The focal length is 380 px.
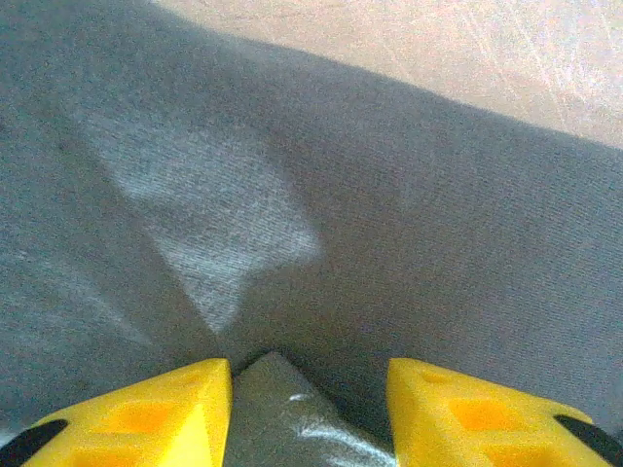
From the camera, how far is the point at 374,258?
10.5cm

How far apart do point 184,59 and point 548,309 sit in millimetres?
126

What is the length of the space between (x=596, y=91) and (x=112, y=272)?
139mm

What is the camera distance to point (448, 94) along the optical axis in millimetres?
99

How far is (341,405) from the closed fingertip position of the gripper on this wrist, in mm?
27

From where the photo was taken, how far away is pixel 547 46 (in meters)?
0.101

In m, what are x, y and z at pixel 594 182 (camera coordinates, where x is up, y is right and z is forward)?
(0.016, 0.085, 0.112)

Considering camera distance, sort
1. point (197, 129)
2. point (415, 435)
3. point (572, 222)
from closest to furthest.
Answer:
point (415, 435) < point (197, 129) < point (572, 222)

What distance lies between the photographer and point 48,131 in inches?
3.35

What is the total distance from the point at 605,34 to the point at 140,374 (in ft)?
0.509

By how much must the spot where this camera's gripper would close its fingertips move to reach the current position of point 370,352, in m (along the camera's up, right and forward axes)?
(0.001, 0.018, 0.018)

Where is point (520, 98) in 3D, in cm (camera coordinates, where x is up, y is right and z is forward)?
(3.7, 5.8, 10.3)

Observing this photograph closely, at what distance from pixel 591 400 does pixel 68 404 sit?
0.163 metres

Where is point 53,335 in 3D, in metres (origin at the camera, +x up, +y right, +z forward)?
(-0.025, -0.063, 0.094)

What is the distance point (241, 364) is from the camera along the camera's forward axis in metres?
0.104

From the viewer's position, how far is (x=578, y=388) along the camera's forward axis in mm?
127

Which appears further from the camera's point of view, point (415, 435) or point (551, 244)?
point (551, 244)

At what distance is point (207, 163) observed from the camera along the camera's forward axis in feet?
0.303

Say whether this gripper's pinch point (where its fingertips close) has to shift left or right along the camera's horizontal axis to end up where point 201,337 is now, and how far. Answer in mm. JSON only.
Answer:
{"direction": "left", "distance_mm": 28}

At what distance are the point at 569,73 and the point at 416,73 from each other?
4.5 cm

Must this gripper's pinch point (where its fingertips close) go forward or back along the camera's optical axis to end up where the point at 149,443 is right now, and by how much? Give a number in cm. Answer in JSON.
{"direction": "back", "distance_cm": 3.5}

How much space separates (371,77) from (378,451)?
0.308 ft

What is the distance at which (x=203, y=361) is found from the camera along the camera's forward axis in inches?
3.36

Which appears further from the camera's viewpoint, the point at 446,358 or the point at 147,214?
the point at 446,358

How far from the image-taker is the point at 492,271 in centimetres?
11.2

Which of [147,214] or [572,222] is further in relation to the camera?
[572,222]

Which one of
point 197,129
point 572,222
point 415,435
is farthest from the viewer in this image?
point 572,222
